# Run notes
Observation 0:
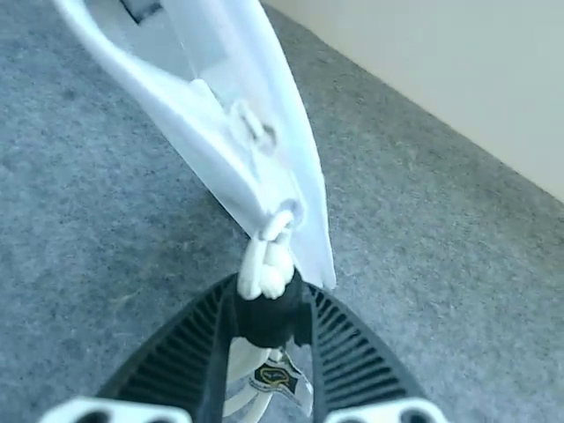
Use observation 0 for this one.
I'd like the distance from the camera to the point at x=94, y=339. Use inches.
around 8.4 in
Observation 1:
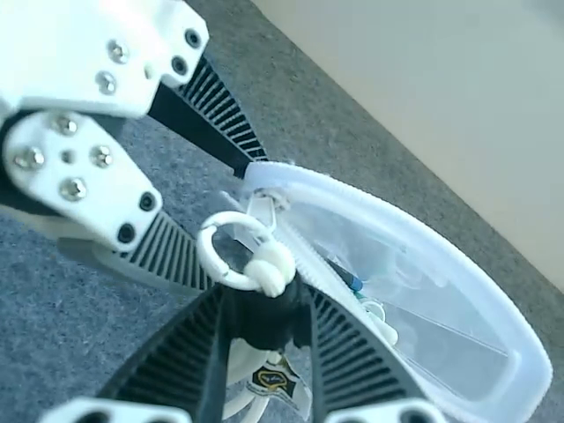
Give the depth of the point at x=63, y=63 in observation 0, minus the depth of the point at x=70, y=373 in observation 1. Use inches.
5.1 in
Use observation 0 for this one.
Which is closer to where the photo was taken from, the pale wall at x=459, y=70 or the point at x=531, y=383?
the point at x=531, y=383
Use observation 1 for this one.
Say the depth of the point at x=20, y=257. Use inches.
around 9.5 in
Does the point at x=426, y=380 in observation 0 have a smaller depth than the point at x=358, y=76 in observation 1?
yes
